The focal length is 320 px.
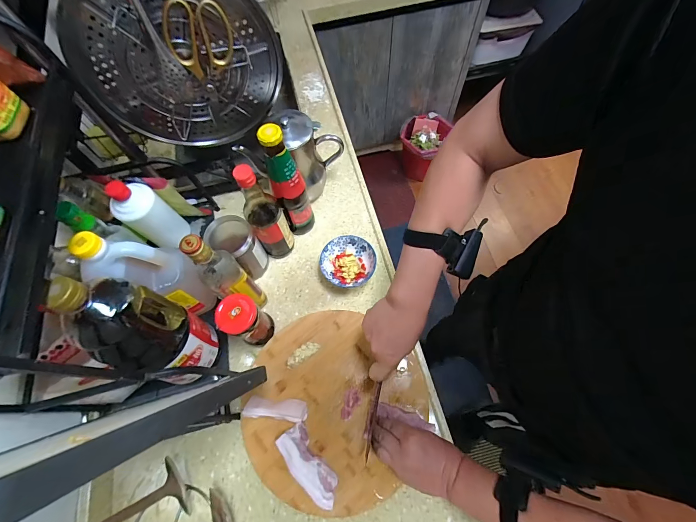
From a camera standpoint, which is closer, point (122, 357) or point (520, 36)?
point (122, 357)

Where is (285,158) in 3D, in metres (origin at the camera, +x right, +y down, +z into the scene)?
(-0.104, -0.170, 0.527)

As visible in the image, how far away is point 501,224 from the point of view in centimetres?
163.1

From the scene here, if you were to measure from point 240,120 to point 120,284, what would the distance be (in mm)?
400

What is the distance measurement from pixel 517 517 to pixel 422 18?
60.10 inches

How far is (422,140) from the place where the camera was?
1.599 metres

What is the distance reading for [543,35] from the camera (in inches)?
56.76

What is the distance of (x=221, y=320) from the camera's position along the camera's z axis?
19.78 inches

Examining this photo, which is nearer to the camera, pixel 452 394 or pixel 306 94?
pixel 306 94

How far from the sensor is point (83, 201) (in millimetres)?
546

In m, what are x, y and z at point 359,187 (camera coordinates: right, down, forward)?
(0.028, -0.179, 0.771)

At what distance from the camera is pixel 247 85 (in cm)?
58.0

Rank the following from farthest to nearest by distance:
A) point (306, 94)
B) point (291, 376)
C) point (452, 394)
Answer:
point (452, 394), point (306, 94), point (291, 376)

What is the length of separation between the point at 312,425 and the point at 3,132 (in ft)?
1.902

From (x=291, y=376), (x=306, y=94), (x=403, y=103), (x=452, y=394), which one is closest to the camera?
(x=291, y=376)

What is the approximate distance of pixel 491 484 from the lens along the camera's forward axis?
1.285ft

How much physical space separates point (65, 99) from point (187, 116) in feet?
0.588

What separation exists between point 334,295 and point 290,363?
0.518 ft

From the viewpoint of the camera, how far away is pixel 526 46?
1.509m

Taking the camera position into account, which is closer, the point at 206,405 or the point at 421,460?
the point at 206,405

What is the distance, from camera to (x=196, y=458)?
54.5 cm

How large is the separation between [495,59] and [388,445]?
69.42 inches

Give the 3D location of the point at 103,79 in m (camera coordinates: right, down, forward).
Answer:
(-0.376, -0.279, 0.489)
